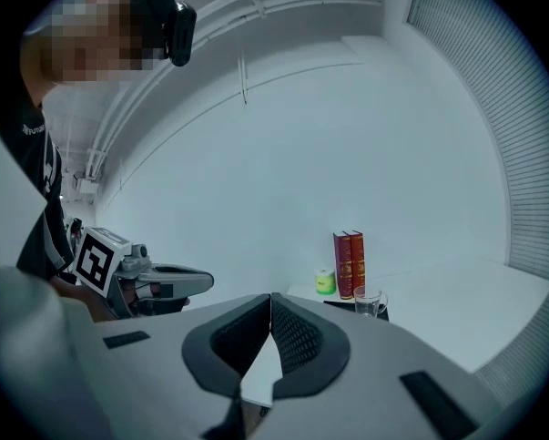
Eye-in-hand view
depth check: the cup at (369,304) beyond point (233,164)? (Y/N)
N.

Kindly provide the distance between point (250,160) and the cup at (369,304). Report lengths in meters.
0.875

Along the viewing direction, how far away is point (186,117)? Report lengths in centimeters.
97.7

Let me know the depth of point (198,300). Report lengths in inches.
36.9

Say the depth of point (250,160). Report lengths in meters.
0.790

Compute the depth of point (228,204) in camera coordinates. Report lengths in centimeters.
83.5

